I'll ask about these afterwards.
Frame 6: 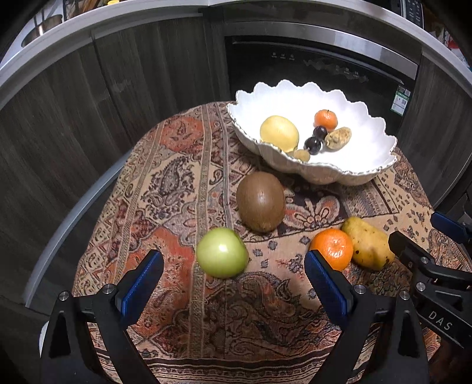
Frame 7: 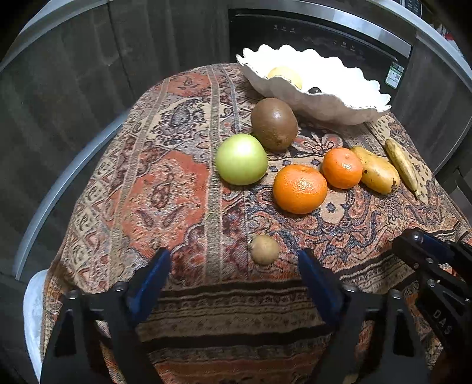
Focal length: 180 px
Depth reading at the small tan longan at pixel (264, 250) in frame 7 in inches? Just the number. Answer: 5.0
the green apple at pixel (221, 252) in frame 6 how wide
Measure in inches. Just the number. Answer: 1.8
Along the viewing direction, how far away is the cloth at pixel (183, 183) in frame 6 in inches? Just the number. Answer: 10.0
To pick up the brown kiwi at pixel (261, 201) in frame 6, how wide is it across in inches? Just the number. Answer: 1.9
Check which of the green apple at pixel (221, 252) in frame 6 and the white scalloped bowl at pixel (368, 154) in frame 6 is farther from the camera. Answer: white scalloped bowl
